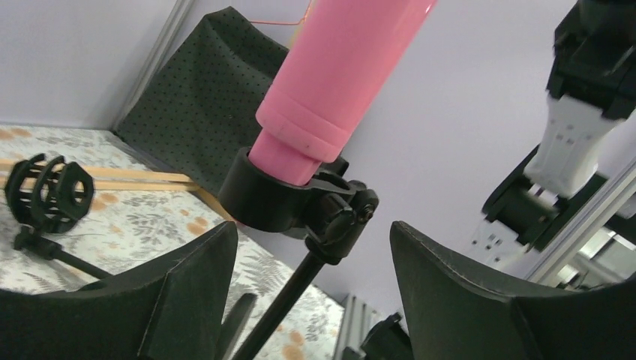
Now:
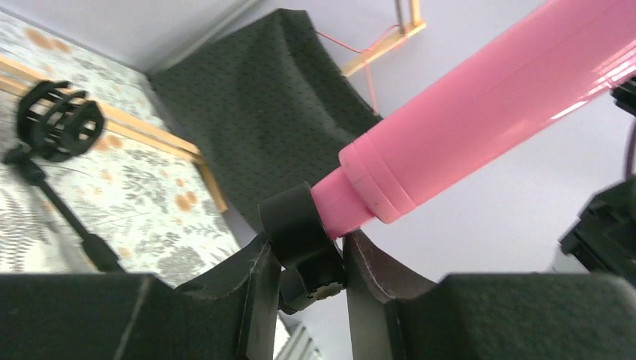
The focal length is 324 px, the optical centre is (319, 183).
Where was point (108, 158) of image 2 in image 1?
[109, 214]
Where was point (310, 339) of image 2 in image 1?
[364, 304]
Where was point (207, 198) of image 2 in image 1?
[216, 217]
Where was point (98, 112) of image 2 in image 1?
[81, 170]
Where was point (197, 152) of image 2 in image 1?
[188, 180]
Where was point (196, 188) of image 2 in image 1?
[202, 212]
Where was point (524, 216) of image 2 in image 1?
[509, 109]
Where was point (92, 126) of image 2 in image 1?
[81, 187]
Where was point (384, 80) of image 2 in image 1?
hidden
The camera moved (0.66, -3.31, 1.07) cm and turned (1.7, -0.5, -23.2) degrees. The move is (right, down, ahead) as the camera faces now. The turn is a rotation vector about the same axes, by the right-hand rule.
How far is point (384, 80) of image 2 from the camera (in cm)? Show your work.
Same point in image 1: hidden, so can't triangulate
Depth ≈ 72.3 cm
